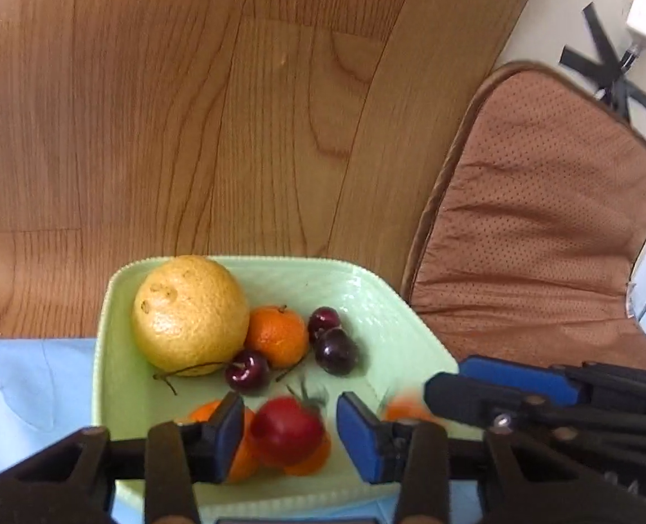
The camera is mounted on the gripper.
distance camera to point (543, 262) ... 36.8 centimetres
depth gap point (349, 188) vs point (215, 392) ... 7.6 centimetres
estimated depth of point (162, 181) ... 24.4 centimetres
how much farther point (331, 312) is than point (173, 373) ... 6.8 centimetres
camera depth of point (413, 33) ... 22.6 centimetres
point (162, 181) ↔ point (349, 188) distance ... 12.5 centimetres
